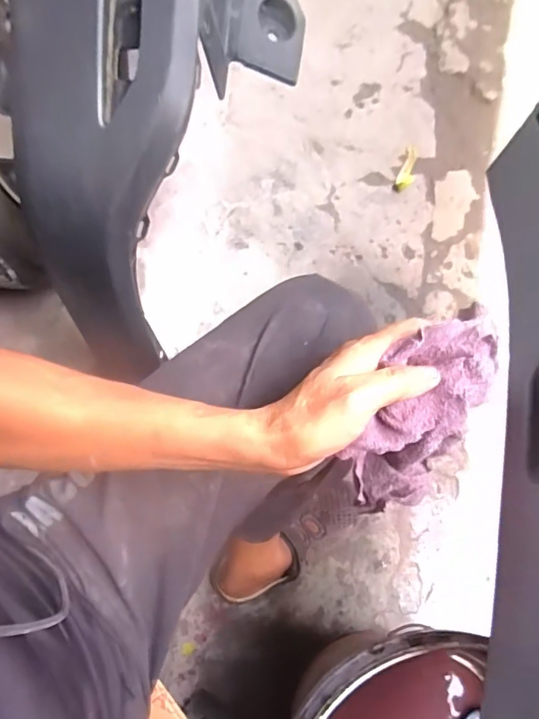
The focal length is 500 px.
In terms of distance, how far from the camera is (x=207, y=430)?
1.085 ft

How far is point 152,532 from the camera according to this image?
41.0 centimetres

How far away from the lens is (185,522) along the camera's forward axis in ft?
1.359

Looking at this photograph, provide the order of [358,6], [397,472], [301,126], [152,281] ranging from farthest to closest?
[358,6] > [301,126] > [152,281] > [397,472]

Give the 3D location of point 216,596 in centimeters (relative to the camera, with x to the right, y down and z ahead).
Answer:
(-8.6, 38.5, 71.3)

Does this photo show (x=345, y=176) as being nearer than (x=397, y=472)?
No

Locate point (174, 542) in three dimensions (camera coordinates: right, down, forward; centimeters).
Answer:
(-8.5, 16.8, 40.9)

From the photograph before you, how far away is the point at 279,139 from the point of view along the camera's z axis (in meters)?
1.100

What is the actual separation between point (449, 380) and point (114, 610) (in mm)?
333

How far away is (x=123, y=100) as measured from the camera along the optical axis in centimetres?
52.8

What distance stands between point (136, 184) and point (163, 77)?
3.36 inches

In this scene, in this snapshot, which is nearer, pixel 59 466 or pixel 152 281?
pixel 59 466

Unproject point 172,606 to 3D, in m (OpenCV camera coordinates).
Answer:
(-0.093, 0.237, 0.417)

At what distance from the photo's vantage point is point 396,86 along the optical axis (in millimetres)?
1166

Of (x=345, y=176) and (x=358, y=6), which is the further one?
(x=358, y=6)

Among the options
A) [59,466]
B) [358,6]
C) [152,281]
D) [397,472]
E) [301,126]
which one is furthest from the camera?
[358,6]

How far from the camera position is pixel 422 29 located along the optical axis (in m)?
1.205

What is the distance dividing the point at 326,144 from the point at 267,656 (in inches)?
36.99

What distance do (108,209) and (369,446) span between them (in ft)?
1.146

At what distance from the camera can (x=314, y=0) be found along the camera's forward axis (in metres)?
1.249

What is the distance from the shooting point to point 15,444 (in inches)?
13.22

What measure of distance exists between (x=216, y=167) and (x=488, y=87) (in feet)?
1.780

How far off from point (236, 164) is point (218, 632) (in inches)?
33.37
